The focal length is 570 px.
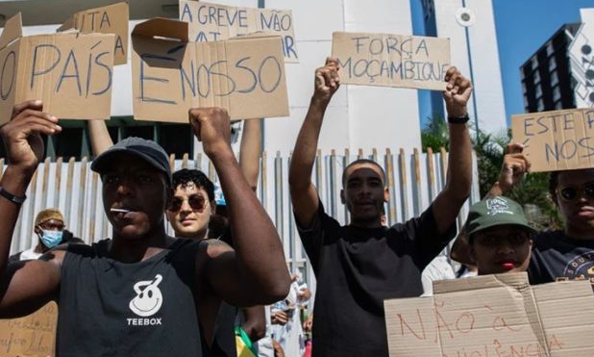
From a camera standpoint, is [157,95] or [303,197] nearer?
[157,95]

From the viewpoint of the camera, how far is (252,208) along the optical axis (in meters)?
1.74

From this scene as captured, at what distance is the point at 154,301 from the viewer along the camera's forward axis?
5.73 feet

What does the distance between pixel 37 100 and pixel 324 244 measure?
1.54m

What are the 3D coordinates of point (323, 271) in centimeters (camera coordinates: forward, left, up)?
(289, -13, -46)

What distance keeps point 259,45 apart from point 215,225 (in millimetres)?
1312

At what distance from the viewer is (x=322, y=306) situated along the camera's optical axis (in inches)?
111

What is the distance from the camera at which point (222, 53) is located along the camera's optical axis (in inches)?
99.2

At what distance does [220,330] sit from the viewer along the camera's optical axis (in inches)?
78.5

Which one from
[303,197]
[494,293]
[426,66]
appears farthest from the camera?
[426,66]

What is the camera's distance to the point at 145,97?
2.40m

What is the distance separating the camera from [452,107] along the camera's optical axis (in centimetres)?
305

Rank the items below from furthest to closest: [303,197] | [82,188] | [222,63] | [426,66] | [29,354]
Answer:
[82,188], [29,354], [426,66], [303,197], [222,63]

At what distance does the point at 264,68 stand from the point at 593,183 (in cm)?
185

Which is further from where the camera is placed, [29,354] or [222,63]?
[29,354]

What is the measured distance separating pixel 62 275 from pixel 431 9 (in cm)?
7751

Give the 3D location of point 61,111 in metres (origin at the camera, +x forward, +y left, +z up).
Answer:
(2.23, 0.93, 0.27)

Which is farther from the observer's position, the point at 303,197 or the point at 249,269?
the point at 303,197

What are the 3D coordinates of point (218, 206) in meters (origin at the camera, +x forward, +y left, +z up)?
(3.52, 0.48, -0.17)

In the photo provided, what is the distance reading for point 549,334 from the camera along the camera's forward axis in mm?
2070

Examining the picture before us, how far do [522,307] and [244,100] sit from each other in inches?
53.7

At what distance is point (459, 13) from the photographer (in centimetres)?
7157

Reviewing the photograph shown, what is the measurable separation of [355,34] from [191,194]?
4.66 ft
